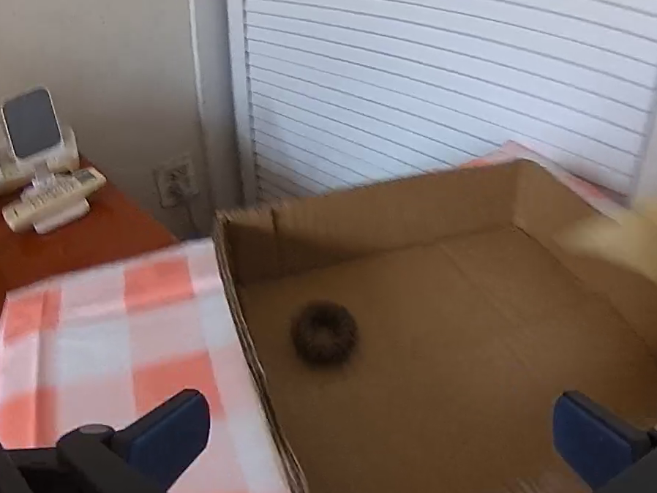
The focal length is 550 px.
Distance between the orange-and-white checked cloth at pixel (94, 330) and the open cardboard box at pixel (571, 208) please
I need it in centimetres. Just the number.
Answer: 36.1
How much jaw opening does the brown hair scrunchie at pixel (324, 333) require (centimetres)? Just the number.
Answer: 4.2
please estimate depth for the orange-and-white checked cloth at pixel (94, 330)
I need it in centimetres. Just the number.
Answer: 35.1
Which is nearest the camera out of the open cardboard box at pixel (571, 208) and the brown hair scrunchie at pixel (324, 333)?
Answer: brown hair scrunchie
